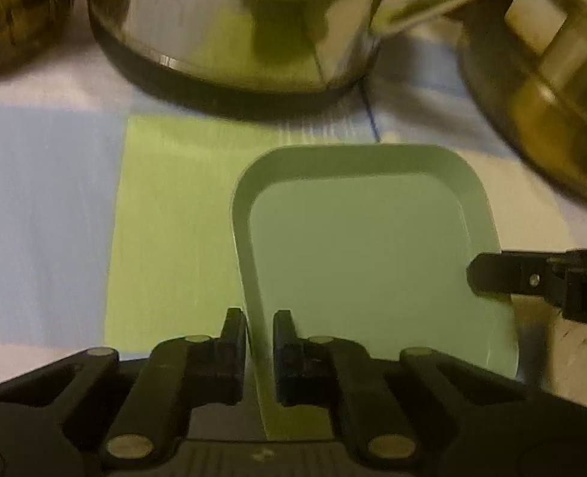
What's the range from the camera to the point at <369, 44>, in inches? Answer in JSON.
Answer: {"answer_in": 11}
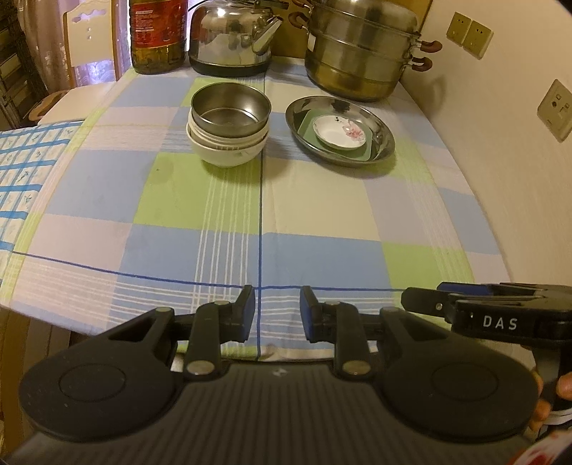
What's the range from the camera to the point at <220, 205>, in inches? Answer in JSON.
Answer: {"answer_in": 15}
